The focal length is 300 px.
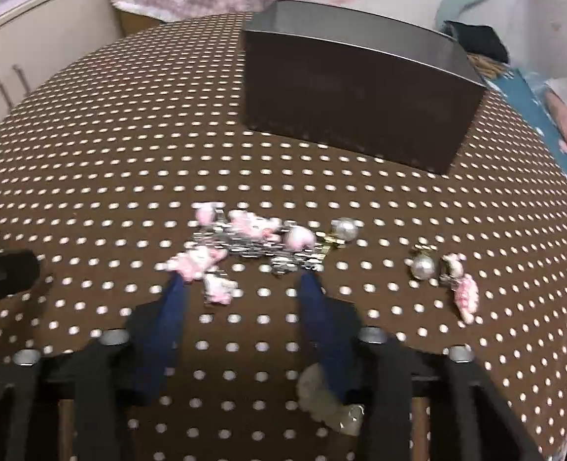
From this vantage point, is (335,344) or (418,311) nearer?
(335,344)

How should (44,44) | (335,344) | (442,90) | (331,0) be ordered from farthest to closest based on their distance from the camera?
(331,0) → (44,44) → (442,90) → (335,344)

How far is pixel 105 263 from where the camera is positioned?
5.04 inches

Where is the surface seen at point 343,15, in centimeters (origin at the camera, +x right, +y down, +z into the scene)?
(5.2, -16.2, 18.9)

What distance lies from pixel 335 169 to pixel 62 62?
90.1cm

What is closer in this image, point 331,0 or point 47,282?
point 47,282

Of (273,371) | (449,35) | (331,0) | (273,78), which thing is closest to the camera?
(273,371)

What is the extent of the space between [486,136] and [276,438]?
26.8 cm

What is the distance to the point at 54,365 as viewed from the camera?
0.060 meters

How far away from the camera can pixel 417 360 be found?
75 millimetres

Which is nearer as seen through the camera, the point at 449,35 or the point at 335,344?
the point at 335,344

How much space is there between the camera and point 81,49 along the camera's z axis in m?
0.656

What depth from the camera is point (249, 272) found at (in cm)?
13.4

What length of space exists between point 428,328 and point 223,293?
93mm

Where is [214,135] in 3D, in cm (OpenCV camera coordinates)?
(-4.4, -6.1, 18.6)

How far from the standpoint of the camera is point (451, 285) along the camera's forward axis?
5.31 inches

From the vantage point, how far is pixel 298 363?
0.371 ft

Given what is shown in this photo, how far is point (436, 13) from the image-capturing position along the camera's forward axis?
108.5 cm

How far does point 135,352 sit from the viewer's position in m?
0.071

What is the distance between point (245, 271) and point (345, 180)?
0.079m

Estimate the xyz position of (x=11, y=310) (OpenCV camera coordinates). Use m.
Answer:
(-0.134, 0.045, 0.104)

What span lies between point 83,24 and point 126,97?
2.618 ft

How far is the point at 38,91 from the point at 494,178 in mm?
436
